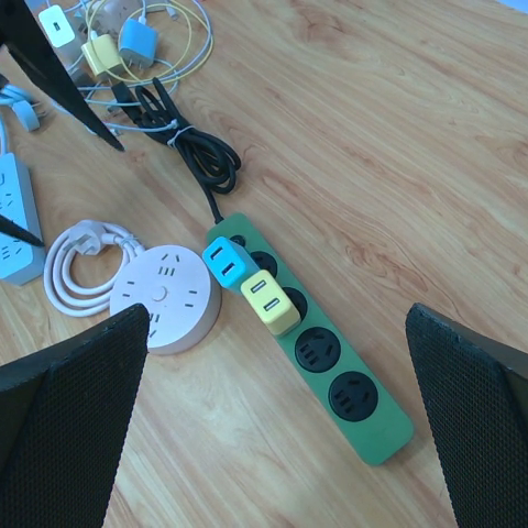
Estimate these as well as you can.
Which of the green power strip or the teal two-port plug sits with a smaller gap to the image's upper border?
The teal two-port plug.
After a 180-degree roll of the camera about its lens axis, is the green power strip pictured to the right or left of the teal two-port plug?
Left.
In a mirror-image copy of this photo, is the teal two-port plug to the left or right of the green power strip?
Right.
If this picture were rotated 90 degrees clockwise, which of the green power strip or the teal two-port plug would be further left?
The green power strip.
